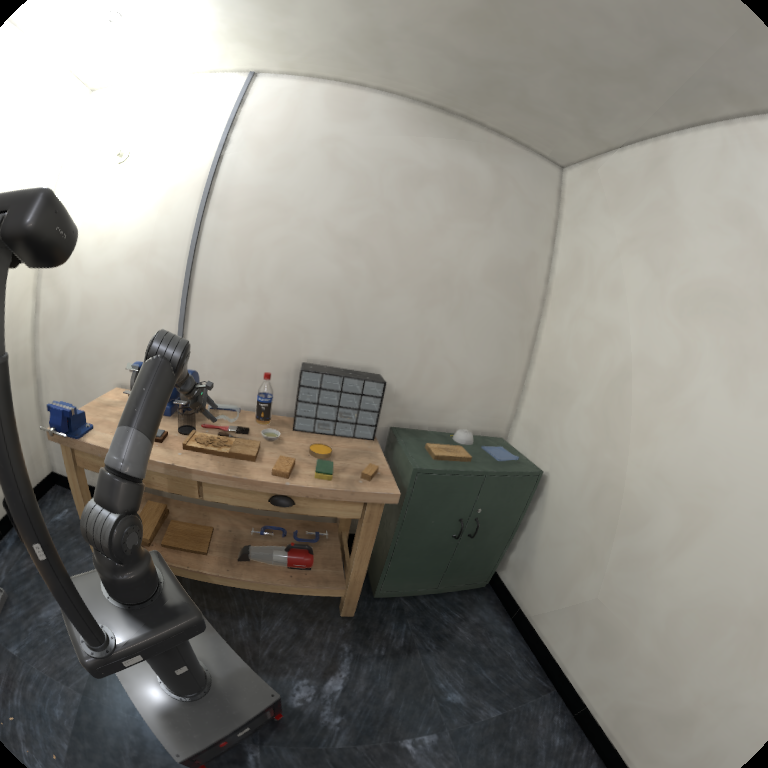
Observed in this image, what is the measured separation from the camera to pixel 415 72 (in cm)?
99.9

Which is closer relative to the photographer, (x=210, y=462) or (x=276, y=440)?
(x=210, y=462)

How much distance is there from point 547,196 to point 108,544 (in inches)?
95.38

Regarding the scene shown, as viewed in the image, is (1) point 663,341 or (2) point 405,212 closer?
(1) point 663,341

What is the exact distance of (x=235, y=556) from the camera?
1.29 m

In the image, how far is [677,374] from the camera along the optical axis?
850mm

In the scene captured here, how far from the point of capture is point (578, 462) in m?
1.31

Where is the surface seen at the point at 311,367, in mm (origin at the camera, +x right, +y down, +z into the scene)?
(-336, -77, 1439)

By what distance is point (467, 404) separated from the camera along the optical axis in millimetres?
1793

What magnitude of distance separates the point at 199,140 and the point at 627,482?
259.7 cm

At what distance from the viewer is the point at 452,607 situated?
1.50 metres

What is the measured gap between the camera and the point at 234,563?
1.24m

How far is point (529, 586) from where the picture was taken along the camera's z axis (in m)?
1.39

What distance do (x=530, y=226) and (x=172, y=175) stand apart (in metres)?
2.02

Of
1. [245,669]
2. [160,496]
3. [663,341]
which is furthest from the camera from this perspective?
[160,496]

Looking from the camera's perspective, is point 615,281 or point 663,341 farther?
point 615,281

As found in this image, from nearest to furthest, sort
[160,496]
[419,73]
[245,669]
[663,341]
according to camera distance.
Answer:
[245,669]
[663,341]
[419,73]
[160,496]

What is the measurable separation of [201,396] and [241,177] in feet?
3.54

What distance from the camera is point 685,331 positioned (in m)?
0.82

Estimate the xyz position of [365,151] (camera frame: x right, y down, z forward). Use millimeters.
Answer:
(-94, -1178, 1300)

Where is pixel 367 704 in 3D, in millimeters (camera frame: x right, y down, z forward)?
(-70, 1361, 846)

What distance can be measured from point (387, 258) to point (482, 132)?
39.77 inches

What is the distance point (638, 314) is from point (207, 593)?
248.2 cm
